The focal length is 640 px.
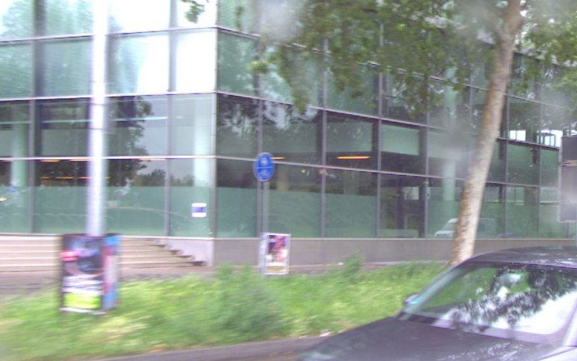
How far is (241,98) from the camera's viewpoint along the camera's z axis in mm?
25674

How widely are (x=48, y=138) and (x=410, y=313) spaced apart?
42.7 metres

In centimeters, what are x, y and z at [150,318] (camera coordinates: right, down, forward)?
(-174, 170, 823)

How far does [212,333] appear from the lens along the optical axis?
777 centimetres

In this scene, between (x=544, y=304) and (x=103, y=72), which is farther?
(x=103, y=72)

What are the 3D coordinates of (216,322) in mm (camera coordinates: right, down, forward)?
(-865, 1668, 7805)

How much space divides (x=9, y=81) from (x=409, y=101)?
33310 mm

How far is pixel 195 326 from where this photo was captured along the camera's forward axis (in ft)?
25.7

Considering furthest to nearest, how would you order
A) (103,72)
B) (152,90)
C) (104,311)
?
(152,90) > (103,72) > (104,311)

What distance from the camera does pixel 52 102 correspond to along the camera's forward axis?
3578 cm

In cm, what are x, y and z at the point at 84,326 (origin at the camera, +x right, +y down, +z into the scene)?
(-235, 165, 758)

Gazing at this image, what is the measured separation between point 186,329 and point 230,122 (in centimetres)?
2080

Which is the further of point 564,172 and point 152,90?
point 152,90

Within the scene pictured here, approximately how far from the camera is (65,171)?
170 ft

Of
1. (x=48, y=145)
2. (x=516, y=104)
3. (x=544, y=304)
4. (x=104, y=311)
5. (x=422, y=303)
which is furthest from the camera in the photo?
(x=48, y=145)

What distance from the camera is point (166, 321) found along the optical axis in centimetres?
830

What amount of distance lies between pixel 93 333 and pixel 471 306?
172 inches

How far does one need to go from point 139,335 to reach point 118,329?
24cm

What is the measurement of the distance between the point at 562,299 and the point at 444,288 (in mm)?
1094

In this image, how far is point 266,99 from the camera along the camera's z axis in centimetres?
2141

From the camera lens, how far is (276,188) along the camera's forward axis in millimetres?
72618

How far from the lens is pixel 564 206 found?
54.3 ft

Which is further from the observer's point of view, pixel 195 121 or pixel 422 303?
pixel 195 121
